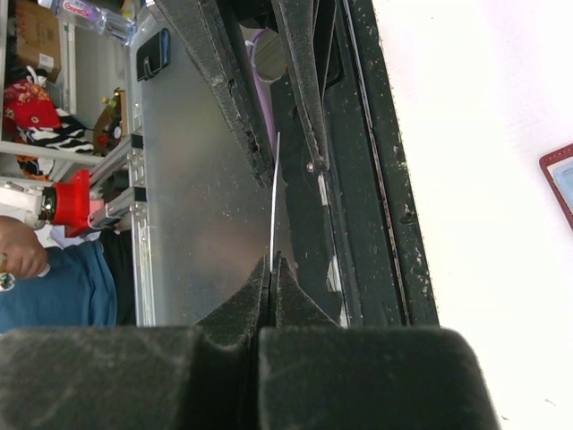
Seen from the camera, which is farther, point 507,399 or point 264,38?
point 264,38

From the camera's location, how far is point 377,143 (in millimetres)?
361

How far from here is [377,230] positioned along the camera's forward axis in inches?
13.99

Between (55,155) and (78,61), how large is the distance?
73.5 centimetres

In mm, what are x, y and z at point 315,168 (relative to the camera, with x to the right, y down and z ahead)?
(31, -56, 409)

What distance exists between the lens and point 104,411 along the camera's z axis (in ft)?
0.10

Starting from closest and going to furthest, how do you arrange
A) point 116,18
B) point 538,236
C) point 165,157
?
point 538,236
point 165,157
point 116,18

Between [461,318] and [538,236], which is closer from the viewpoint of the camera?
[538,236]

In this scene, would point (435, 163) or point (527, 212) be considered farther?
point (435, 163)

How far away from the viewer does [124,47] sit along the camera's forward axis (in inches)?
33.98

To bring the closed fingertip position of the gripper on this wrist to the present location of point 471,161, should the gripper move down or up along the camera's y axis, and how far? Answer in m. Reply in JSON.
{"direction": "up", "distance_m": 0.066}

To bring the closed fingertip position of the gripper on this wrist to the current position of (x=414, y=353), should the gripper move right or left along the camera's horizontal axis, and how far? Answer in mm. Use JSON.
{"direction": "right", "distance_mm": 18}

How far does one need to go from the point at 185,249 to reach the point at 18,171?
1.89 metres

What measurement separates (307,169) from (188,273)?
303 millimetres

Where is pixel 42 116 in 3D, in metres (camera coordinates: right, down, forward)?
(-1.211, -0.496, 1.706)

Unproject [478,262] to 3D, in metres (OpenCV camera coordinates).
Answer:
(0.157, 0.038, 0.288)

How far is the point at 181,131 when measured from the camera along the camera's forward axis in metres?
0.63

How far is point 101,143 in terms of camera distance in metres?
2.03

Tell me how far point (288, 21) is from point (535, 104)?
253mm

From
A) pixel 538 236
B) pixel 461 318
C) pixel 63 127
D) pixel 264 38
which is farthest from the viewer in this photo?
pixel 63 127

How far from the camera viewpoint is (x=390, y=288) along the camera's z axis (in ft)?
1.12

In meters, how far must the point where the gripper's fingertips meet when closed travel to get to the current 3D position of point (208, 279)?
0.43

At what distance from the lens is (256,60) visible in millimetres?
496

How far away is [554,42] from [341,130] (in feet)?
0.64

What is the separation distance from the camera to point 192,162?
1.976 ft

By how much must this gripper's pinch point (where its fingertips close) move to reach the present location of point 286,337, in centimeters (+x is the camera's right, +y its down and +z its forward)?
(0.6, -0.8, -11.6)

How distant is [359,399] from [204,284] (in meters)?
0.56
